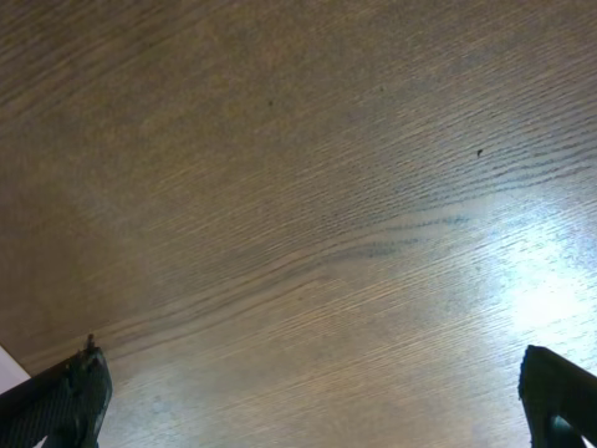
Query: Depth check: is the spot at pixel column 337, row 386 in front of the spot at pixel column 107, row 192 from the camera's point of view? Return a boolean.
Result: false
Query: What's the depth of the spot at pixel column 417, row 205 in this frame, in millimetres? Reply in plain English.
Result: The spot at pixel column 417, row 205 lies at roughly 252 mm from the camera.
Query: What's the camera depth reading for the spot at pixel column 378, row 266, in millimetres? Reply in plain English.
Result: The distance from the camera to the spot at pixel column 378, row 266 is 268 mm.
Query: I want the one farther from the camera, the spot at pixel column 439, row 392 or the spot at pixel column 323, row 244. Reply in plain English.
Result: Of the two, the spot at pixel column 439, row 392 and the spot at pixel column 323, row 244, the farther is the spot at pixel column 439, row 392.
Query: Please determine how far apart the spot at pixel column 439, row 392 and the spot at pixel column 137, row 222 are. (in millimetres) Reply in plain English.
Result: Going straight from the spot at pixel column 439, row 392 to the spot at pixel column 137, row 222 covers 253 mm.
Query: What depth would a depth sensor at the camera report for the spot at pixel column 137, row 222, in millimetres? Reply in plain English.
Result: The z-distance from the camera to the spot at pixel column 137, row 222 is 260 mm.
